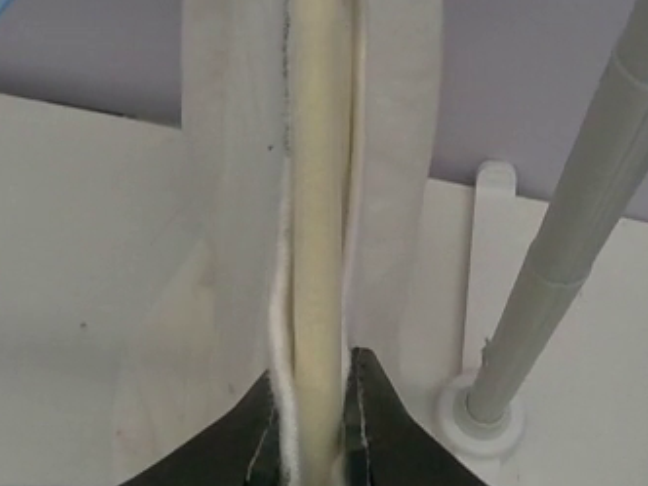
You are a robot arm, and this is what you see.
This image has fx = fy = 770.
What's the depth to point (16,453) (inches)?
About 19.5 inches.
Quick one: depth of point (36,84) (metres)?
I'd estimate 0.616 metres.
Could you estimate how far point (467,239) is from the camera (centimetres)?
Looks like 56.2 centimetres.
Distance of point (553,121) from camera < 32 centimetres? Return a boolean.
false
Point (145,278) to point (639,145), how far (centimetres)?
About 42.3 centimetres.
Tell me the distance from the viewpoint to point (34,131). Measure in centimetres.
It's 60.0 centimetres away.
